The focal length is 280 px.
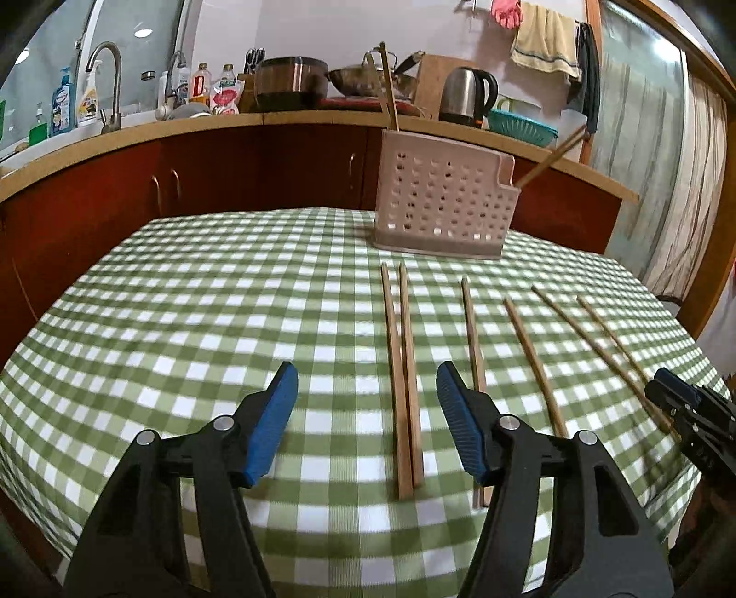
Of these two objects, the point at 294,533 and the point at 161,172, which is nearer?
the point at 294,533

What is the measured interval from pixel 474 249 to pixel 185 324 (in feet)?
1.107

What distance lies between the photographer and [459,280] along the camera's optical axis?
0.305 meters

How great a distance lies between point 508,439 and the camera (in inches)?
2.68

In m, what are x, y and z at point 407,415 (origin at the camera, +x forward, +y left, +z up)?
(0.157, -0.023, -0.070)

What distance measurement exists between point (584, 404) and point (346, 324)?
0.207 m

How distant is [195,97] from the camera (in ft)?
2.456

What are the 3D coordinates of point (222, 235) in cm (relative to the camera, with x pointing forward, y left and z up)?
(34.9, 20.2, 8.5)

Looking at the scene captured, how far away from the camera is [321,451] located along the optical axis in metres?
0.134

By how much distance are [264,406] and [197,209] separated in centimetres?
71.3

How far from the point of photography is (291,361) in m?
0.185

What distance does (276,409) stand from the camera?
90 millimetres

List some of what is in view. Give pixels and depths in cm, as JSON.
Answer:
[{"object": "wooden kitchen counter", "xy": [230, 124], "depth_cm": 59.8}, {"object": "green checked tablecloth", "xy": [184, 322], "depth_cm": 20.0}, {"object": "white perforated utensil basket", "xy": [441, 207], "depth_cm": 31.7}]

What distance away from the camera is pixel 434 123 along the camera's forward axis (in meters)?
0.590

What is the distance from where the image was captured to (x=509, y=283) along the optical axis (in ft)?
1.030

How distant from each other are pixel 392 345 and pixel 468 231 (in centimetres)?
20.5

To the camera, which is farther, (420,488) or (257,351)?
(257,351)

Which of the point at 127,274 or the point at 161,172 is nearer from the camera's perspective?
the point at 127,274
